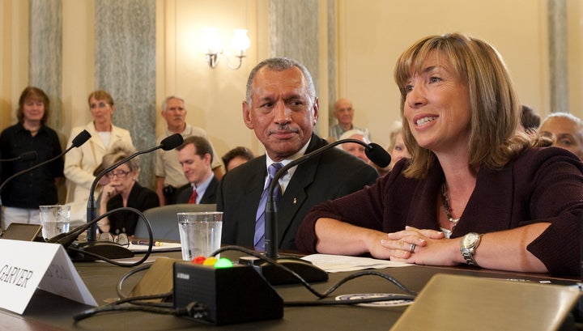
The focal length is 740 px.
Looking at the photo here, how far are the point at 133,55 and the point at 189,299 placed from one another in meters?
6.22

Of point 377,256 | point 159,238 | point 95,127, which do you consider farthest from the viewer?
point 95,127

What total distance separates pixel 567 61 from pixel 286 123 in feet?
21.4

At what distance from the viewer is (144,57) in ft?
23.1

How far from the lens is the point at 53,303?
1190mm

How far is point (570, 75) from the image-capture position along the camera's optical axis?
28.1 ft

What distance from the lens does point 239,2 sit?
784 centimetres

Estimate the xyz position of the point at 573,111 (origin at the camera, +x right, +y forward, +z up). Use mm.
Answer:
(3219, 8492, 619)

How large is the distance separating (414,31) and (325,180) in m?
6.36

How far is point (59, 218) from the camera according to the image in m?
2.45

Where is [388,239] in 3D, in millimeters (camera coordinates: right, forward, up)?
(260, 2002, -200)

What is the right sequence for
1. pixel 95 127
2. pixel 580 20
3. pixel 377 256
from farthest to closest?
pixel 580 20
pixel 95 127
pixel 377 256

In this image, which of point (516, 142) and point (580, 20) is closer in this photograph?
point (516, 142)

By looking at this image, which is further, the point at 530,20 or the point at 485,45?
the point at 530,20

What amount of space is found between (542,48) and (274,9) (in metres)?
3.22

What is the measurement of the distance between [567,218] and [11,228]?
1471 mm

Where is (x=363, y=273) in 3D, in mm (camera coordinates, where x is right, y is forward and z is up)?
(119, 1239, -181)

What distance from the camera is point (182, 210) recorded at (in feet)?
10.8

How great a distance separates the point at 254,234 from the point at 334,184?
0.37m

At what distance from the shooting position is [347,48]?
8.82 meters

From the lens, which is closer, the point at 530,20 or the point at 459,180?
the point at 459,180

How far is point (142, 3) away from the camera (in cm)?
703

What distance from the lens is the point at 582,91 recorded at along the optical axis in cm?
842
